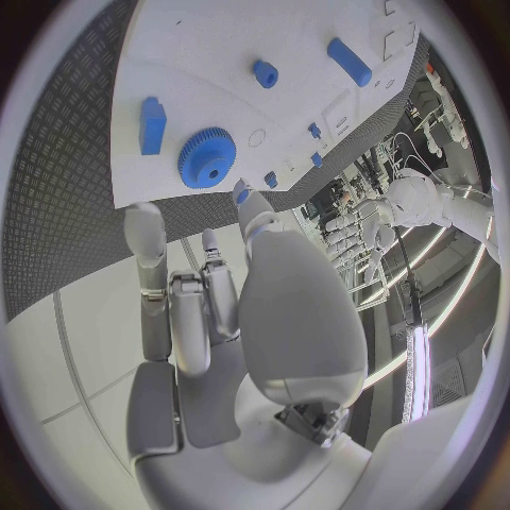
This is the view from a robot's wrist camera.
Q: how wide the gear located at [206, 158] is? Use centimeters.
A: 5.4 cm
